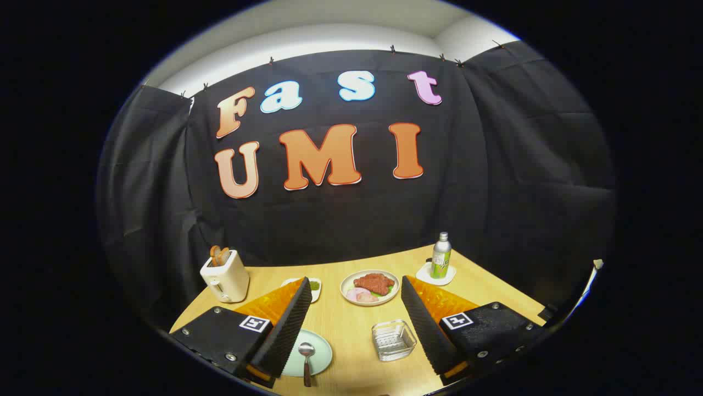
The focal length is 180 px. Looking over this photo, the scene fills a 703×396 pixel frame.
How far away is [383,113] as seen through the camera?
0.697 meters

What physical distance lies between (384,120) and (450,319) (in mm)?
813

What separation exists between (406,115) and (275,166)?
638 mm

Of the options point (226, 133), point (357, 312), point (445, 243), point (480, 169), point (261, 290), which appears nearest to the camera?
point (357, 312)

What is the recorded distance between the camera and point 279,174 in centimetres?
71.3

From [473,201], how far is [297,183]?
85.8 centimetres

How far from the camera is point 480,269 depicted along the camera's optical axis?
494 millimetres

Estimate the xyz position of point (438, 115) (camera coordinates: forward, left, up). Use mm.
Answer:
(713, -403, 506)

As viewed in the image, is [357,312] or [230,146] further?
[230,146]

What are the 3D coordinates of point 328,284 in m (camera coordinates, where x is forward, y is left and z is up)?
(0.576, 0.098, -0.319)

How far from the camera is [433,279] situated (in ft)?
1.679

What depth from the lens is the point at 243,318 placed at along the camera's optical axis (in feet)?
0.204

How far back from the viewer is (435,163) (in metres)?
0.752

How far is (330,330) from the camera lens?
0.351 meters

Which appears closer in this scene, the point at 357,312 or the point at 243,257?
the point at 357,312

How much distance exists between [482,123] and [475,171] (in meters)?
0.332

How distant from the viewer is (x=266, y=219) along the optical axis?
74.4 cm

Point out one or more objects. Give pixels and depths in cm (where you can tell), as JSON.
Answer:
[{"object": "clear cutlery holder", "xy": [393, 340]}, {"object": "food plate", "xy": [369, 287], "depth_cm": 50.6}, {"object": "counter", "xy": [352, 324], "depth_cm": 37.3}, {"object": "pale plate", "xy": [321, 352]}]
